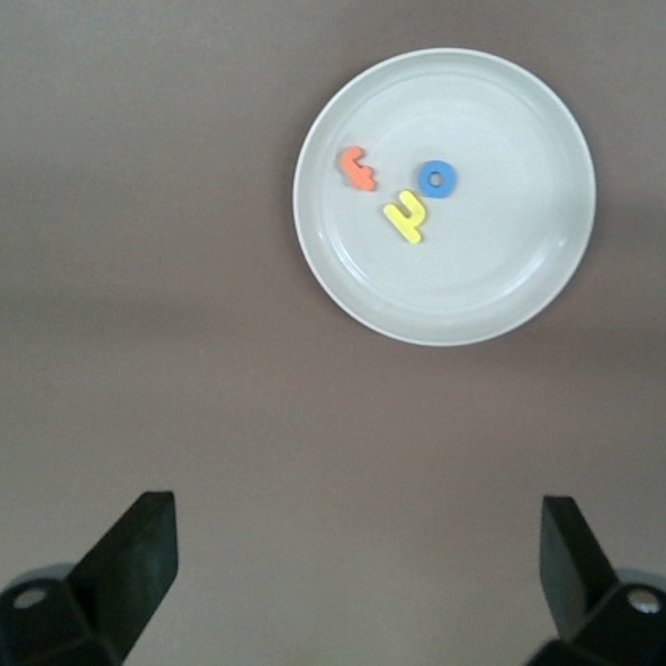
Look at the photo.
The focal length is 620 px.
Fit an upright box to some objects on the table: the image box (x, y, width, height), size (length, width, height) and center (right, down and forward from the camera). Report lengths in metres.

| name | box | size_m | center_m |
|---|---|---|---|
| white plate | [294, 48, 301, 297] | [0.193, 0.192, 0.020] | [0.074, -0.087, 0.410] |

